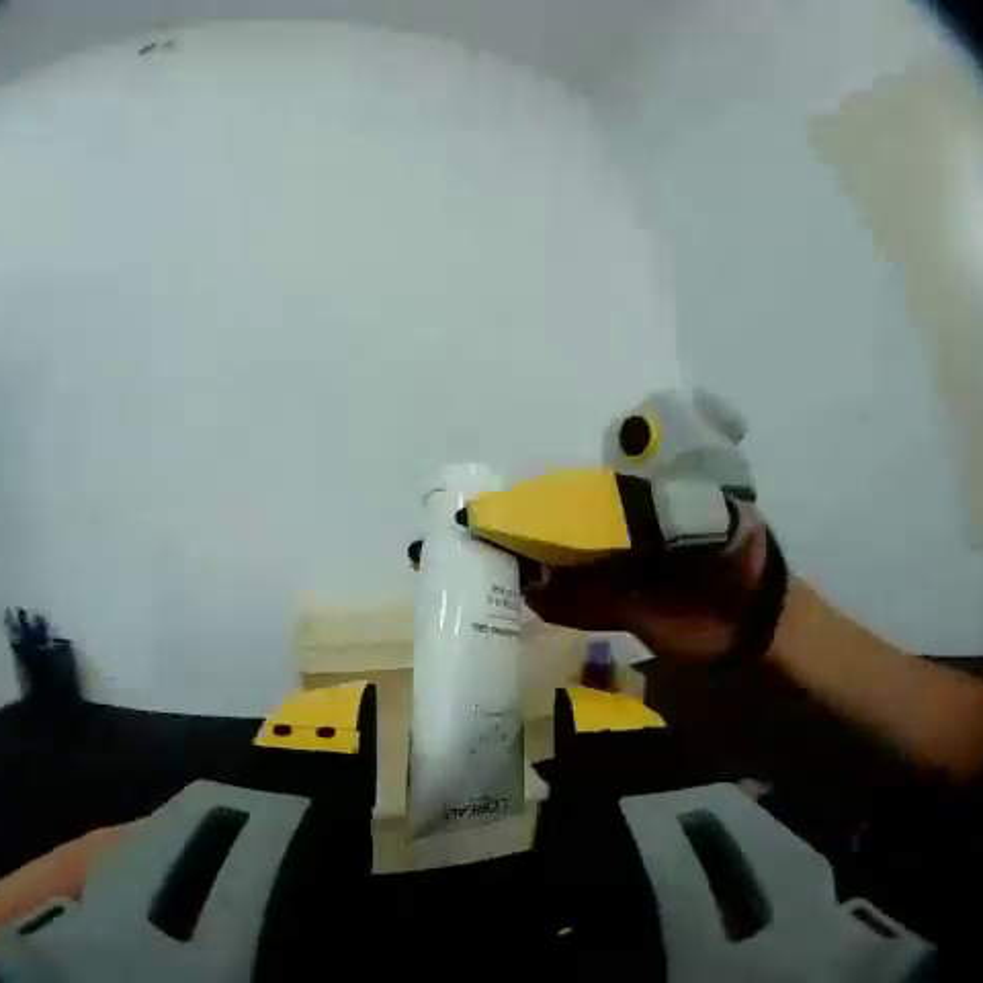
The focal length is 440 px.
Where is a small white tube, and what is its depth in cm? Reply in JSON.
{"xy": [467, 725], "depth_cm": 9.4}
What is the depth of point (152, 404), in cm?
47.3
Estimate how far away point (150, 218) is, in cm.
48.5
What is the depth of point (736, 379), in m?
0.66
